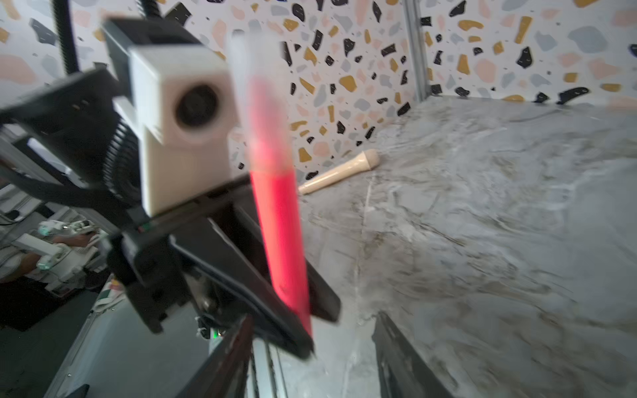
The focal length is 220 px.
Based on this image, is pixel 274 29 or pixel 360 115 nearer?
pixel 274 29

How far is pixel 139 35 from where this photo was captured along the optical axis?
3.19 inches

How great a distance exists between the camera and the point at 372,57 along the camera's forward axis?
2.267 feet

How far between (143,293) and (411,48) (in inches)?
34.17

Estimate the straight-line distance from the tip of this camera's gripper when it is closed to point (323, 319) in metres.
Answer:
0.014

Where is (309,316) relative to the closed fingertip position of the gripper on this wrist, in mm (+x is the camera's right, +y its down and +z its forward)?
(-3, 1, 9)

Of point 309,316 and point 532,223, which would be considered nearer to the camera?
point 309,316

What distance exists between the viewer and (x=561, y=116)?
1.441ft

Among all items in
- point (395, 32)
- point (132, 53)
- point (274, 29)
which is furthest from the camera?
point (395, 32)

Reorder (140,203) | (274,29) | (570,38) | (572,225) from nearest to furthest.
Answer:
(140,203)
(572,225)
(570,38)
(274,29)

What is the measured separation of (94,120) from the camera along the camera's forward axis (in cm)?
13.5

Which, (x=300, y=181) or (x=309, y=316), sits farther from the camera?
(x=300, y=181)

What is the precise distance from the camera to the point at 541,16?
1.455 feet

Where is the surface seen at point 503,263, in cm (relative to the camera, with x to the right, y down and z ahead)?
(26.0, 8.5, 30.6)

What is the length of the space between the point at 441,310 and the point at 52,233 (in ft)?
4.591

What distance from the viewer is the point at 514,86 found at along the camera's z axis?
54.9cm

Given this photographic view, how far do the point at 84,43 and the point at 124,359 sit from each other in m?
0.644

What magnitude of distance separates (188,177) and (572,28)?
68.9cm

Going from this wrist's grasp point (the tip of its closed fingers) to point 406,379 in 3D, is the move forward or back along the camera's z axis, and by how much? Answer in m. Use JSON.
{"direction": "back", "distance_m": 0.032}

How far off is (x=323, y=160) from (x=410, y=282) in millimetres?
502

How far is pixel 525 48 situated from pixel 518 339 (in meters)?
0.570

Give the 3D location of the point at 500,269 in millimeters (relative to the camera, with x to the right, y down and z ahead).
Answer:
(253, 91, 302)

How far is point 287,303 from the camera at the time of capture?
0.325ft

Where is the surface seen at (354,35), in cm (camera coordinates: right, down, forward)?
(11.9, -44.1, 65.1)

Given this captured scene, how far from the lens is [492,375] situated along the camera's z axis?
23.7cm

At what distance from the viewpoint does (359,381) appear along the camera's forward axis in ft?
0.931

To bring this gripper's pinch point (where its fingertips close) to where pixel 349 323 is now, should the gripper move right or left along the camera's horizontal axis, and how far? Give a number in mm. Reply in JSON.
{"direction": "right", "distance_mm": 54}
